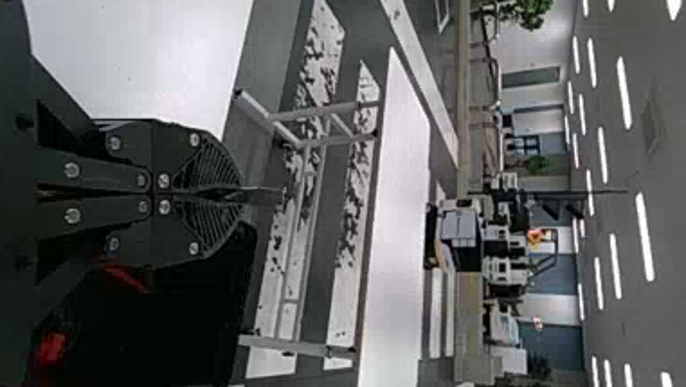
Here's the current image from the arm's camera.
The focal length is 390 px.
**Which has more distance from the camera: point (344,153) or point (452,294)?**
Point (452,294)

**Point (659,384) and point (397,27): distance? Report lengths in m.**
5.42 m

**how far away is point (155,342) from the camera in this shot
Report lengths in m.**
0.46 m

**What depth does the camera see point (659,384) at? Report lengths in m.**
4.71 m

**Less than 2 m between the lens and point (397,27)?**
No

